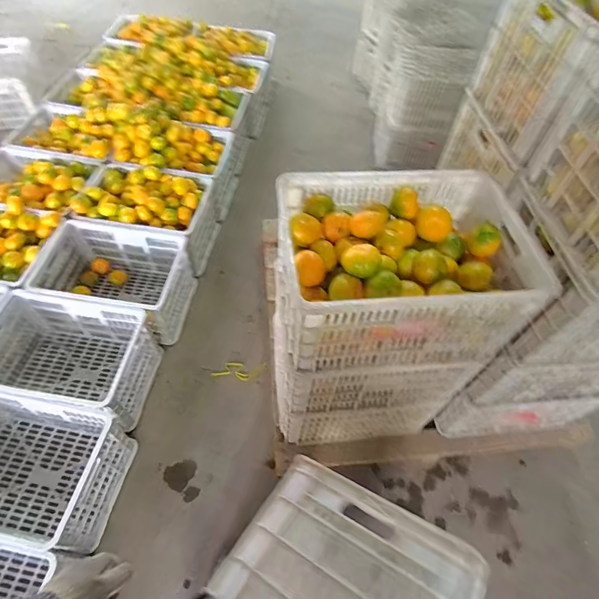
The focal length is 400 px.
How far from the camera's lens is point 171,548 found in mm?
1232

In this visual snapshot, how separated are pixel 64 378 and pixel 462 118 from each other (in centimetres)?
159.9

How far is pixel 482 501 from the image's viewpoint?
134.2 centimetres

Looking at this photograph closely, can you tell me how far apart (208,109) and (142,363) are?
1309 millimetres

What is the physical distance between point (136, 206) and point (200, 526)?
3.940ft

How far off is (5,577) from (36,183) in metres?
1.385

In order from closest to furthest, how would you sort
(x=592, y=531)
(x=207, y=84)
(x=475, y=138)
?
1. (x=475, y=138)
2. (x=592, y=531)
3. (x=207, y=84)

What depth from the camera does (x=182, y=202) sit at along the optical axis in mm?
1685

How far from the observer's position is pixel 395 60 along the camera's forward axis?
2150 mm

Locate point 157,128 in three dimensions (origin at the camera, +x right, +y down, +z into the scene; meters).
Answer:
(-0.657, -0.788, 1.840)

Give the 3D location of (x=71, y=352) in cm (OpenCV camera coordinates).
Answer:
(-87.6, 20.3, 152.8)

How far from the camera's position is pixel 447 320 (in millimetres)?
762

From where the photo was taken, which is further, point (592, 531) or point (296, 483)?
point (592, 531)

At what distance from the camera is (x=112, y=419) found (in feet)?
3.927

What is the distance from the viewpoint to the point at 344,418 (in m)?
1.150

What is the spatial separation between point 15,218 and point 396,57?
6.564 ft

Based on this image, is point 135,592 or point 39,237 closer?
point 135,592

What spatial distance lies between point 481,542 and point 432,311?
100.0 cm

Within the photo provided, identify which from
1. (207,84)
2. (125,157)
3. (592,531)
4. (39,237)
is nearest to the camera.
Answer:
(592,531)

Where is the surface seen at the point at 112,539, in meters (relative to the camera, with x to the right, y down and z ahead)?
(-0.583, 0.747, 1.240)

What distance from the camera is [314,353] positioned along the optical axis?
800mm

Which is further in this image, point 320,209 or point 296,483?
point 320,209

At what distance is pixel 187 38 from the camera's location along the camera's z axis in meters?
2.175
